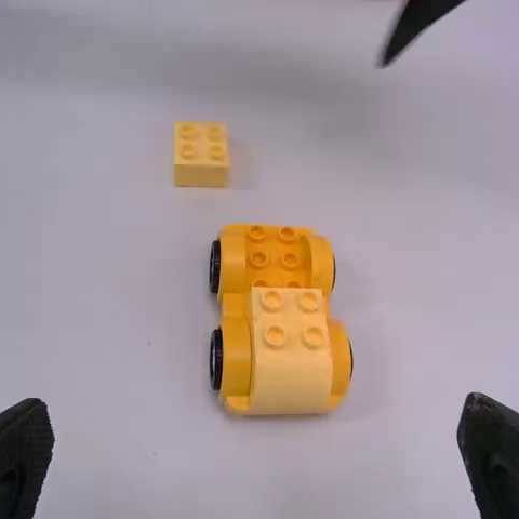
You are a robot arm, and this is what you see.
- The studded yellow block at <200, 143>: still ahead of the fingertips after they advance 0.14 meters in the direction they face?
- Yes
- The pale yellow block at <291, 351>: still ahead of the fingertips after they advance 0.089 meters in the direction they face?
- No
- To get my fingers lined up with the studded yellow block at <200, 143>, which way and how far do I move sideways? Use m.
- Just about 0.03 meters to the left.
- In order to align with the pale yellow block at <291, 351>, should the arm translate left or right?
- Right, as far as I can tell.
